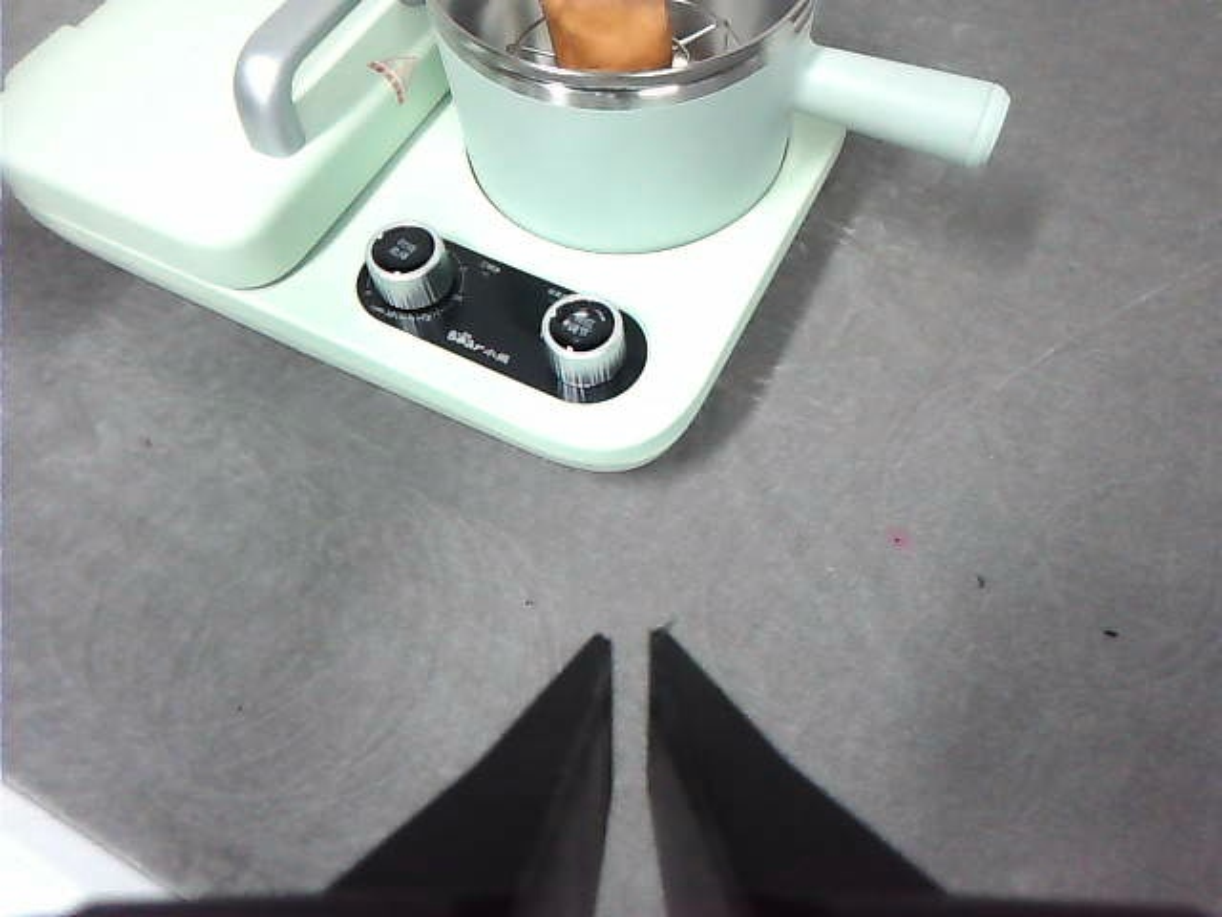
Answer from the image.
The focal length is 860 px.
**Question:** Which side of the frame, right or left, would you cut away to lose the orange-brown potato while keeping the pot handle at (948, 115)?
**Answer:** Left

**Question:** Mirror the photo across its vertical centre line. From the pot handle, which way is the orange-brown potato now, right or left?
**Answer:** Right

